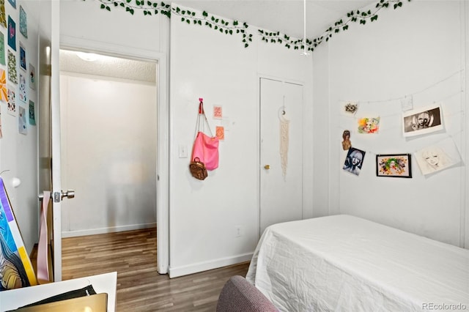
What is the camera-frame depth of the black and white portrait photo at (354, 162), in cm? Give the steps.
Edges: (358, 148), (350, 173)
True span parallel to the image plane ~ 26.0 cm
Span in the image = sqrt((358 - 350)**2 + (173 - 148)**2) = 26 px
Focal length ~ 240 px
Depth = focal length * true span / span in the image = 240 * 26.0 / 26 = 240.0 cm
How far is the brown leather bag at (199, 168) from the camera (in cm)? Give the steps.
Edges: (190, 161), (205, 178)
True span parallel to the image plane ~ 22.0 cm
Span in the image = sqrt((205 - 190)**2 + (178 - 161)**2) = 23 px
Depth = focal length * true span / span in the image = 240 * 22.0 / 23 = 229.6 cm
